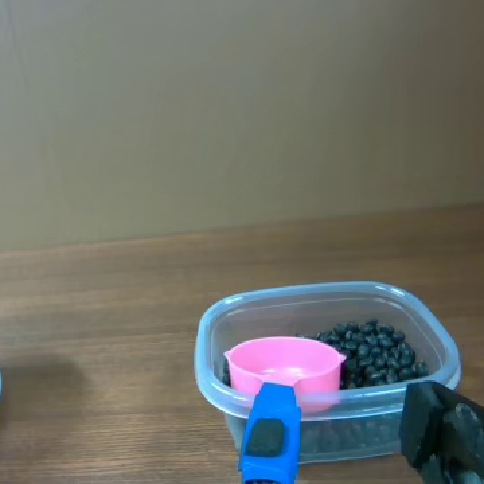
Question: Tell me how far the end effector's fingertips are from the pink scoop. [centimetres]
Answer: Approximately 23.1 cm.

